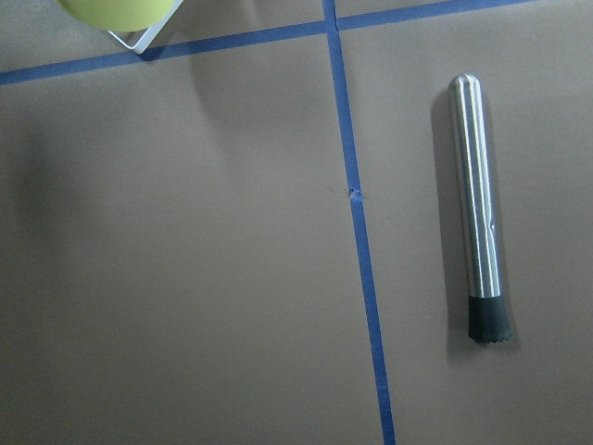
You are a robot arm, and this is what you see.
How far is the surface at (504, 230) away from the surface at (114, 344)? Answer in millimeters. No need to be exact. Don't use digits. three hundred thirty-seven millimetres
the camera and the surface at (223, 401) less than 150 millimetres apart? no
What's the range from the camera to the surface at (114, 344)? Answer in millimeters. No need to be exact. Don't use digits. three hundred sixty-one millimetres
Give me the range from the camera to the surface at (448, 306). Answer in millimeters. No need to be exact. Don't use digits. three hundred fifty-nine millimetres
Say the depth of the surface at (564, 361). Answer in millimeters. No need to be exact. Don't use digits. three hundred sixty-three millimetres
